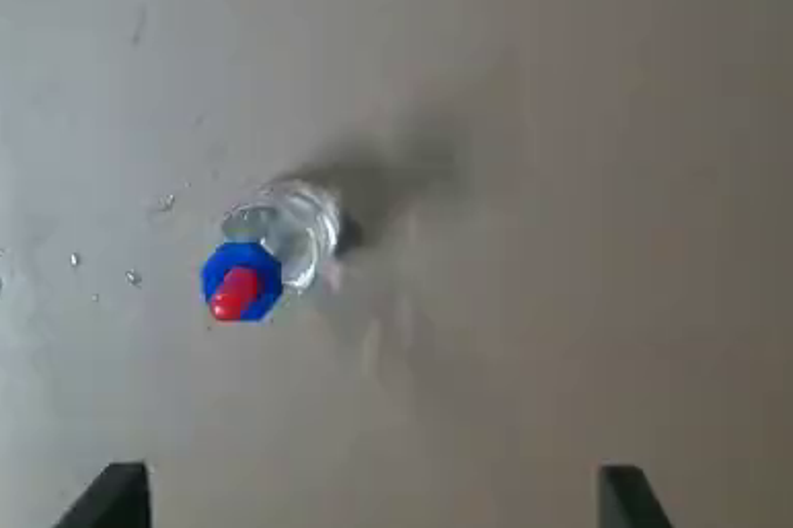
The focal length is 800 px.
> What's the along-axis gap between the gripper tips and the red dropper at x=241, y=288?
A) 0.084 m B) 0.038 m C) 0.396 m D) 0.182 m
D) 0.182 m
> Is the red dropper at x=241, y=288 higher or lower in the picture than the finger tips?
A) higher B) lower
A) higher
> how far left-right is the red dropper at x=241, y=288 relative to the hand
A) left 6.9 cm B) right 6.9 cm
A) left 6.9 cm
